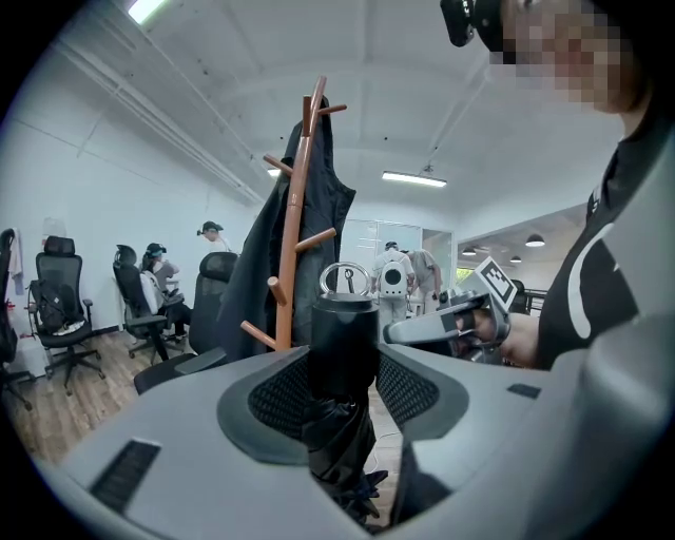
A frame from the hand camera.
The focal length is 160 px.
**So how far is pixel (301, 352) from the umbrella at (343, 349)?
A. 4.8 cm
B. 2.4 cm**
B.

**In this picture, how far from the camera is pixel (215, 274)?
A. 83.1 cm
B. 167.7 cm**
A.

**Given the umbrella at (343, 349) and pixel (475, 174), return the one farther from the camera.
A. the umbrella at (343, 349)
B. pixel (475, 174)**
B.

